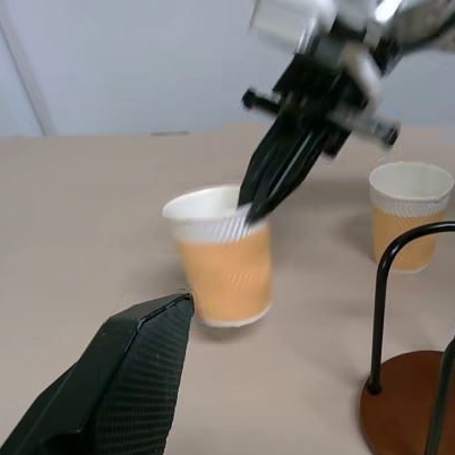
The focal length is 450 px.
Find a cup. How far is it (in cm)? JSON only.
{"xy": [224, 254], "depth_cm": 30.2}
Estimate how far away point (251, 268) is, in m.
0.32
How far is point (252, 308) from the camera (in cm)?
33.8
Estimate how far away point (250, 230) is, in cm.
30.1
